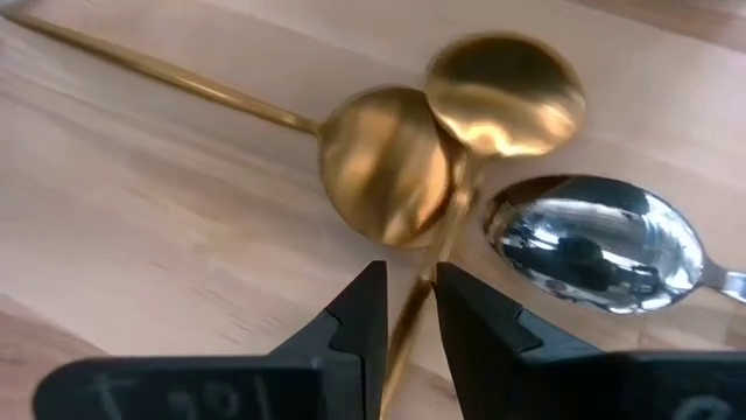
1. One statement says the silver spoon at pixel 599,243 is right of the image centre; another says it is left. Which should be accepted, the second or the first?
the first
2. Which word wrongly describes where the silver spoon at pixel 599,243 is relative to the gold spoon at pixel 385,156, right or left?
left
